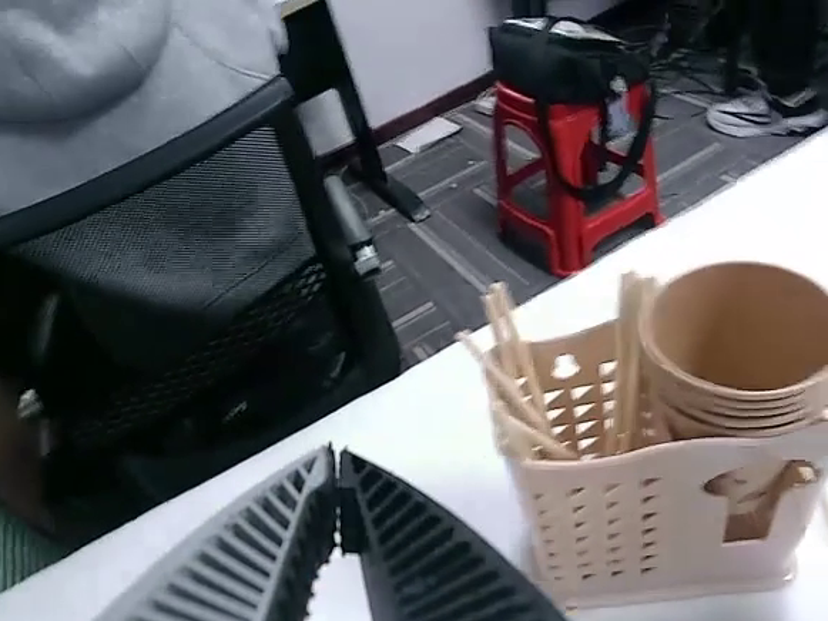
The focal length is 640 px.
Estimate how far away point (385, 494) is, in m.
0.118
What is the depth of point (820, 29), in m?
1.699
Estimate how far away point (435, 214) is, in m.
1.914
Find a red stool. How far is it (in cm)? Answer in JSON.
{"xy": [569, 231], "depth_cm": 151.4}
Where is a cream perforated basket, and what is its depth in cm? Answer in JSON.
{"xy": [630, 527], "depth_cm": 30.9}
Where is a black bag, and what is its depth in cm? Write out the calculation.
Location: (569, 63)
Endpoints: (538, 120), (642, 58)
Apparent size = √((642 - 538)² + (120 - 58)²) = 121 px
True size ≈ 24.9 cm
Distance from the camera = focal length · true size / apparent size = 640 · 24.9 / 121 = 131.7 cm
